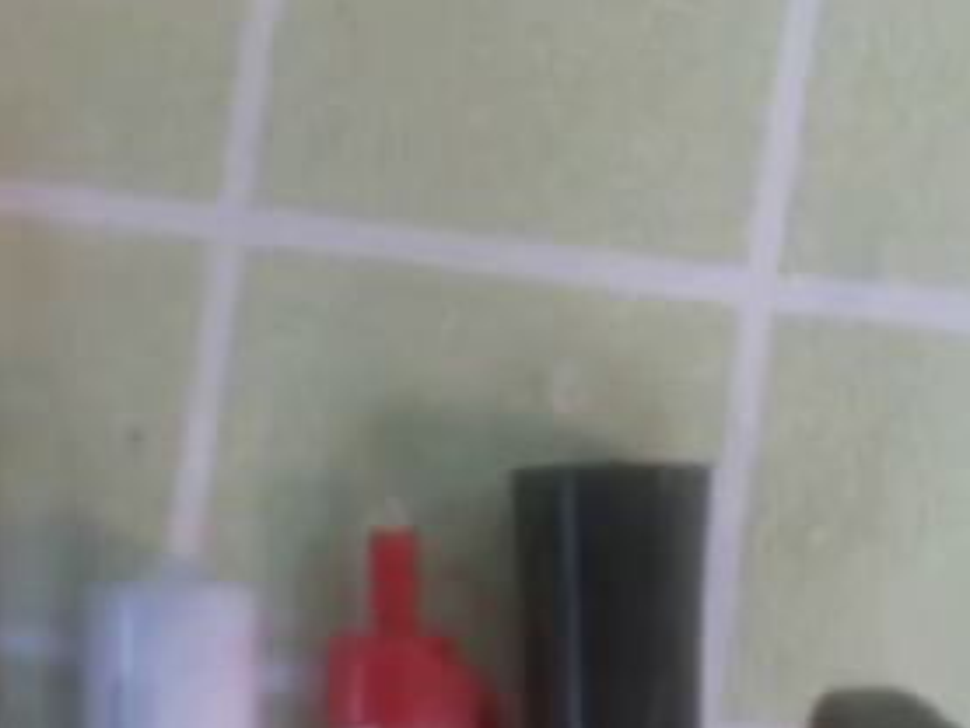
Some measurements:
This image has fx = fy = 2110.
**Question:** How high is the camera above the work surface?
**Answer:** Approx. 192 mm.

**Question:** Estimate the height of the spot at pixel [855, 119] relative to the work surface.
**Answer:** Approx. 0 mm.

